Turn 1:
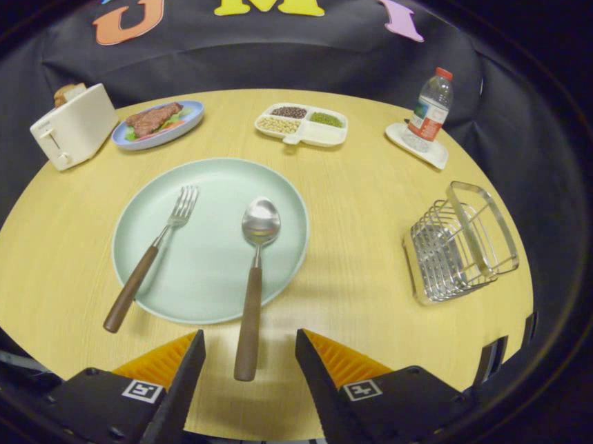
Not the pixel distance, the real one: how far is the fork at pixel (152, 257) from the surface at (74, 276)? 0.146 metres
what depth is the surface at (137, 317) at 0.157 metres
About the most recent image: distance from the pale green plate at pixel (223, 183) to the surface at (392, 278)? 0.239 metres
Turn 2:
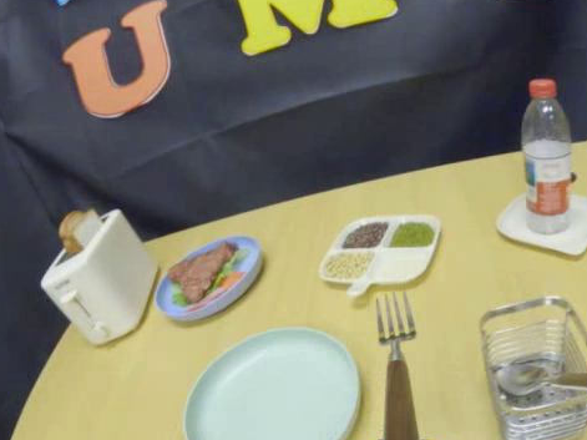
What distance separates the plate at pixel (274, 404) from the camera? 0.379 metres
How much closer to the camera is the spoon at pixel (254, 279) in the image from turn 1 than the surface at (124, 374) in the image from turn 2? 0.366 metres
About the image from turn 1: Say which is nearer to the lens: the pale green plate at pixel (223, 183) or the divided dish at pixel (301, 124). the pale green plate
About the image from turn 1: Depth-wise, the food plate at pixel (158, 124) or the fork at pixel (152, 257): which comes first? the fork
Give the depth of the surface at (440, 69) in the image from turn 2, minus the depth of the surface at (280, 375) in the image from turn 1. 0.654 metres
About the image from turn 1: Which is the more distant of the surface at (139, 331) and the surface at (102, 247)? the surface at (102, 247)
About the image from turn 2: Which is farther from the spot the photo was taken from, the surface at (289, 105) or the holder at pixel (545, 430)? the surface at (289, 105)
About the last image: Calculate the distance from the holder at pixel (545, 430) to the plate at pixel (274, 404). 0.271 metres
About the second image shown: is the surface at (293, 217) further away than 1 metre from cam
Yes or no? no
